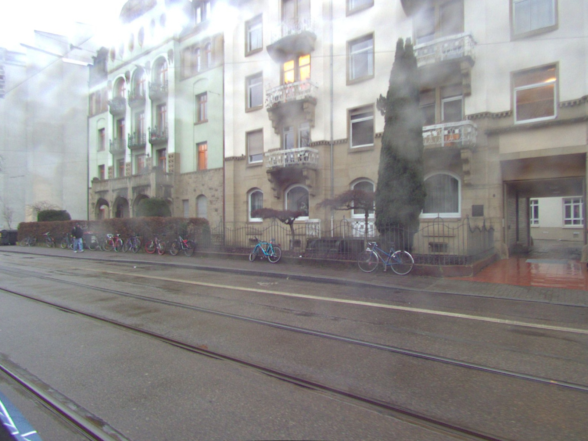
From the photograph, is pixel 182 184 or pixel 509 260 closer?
pixel 509 260

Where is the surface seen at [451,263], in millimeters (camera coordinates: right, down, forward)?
(4610, 1222, 10810)

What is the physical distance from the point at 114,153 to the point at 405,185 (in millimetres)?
28138

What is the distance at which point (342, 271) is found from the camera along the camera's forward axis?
12.1m

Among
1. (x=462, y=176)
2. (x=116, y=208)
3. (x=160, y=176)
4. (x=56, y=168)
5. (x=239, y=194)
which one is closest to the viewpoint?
(x=462, y=176)

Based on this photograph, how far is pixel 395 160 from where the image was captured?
11776mm

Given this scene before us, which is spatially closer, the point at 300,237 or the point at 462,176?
the point at 462,176

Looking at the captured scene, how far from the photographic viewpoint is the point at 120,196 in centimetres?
2856

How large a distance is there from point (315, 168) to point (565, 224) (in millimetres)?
26595

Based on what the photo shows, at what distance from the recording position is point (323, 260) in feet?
41.8

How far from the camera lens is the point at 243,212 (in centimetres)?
2355

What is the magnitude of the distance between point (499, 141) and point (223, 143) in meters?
16.4

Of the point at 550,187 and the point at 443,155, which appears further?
the point at 550,187

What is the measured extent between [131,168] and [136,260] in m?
16.9

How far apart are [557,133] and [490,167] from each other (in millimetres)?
2398

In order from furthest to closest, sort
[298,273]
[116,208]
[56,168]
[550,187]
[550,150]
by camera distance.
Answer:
1. [56,168]
2. [116,208]
3. [550,187]
4. [550,150]
5. [298,273]

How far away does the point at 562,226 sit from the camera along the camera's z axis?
108 ft

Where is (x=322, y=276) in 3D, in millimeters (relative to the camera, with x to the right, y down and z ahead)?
(830, 1610, 10887)

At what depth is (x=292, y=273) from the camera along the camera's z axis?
38.2ft

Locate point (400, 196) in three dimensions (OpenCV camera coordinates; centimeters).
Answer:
(336, -75, 1158)

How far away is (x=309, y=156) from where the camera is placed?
1933 centimetres

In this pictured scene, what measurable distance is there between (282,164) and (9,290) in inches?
585

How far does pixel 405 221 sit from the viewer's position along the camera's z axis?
1157cm
